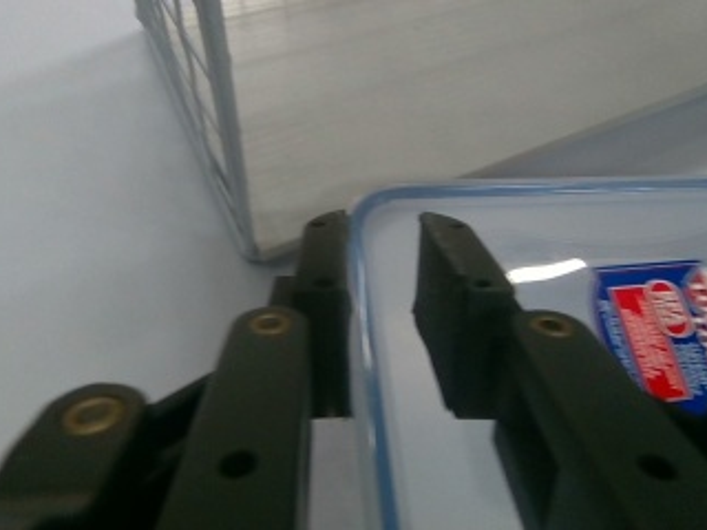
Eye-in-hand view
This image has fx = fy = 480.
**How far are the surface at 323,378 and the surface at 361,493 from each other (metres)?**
0.120 metres.

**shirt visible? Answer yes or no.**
No.

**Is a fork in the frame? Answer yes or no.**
No.

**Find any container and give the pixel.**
591,241

